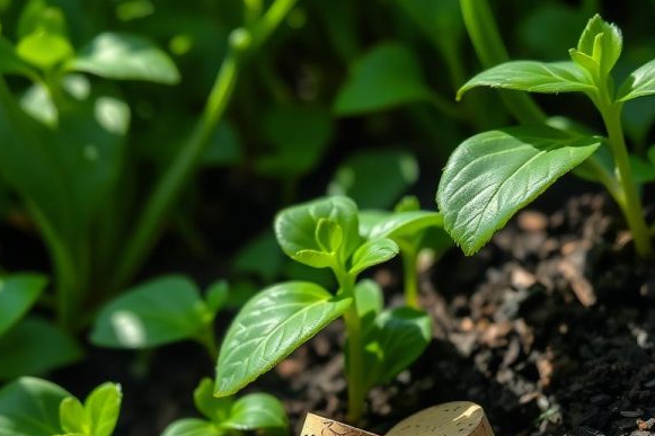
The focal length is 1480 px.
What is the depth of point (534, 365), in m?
0.380
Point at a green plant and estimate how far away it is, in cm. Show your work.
Location: (321, 307)
Endpoints: (227, 394), (418, 212)
Size in pixels = sqrt((418 - 227)^2 + (394 - 212)^2) = 264 px
Real size ≈ 6.3 cm
Distance = focal length * real size / size in pixels = 1480 * 6.3 / 264 = 35.3 cm
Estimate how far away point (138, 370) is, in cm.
46.6
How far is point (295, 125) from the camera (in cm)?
48.8
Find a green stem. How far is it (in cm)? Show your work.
Location: (626, 179)
Endpoints: (605, 100), (645, 258)
Size in pixels = sqrt((645 - 605)^2 + (258 - 100)^2) = 163 px
Real size ≈ 4.1 cm
Distance = focal length * real size / size in pixels = 1480 * 4.1 / 163 = 37.2 cm
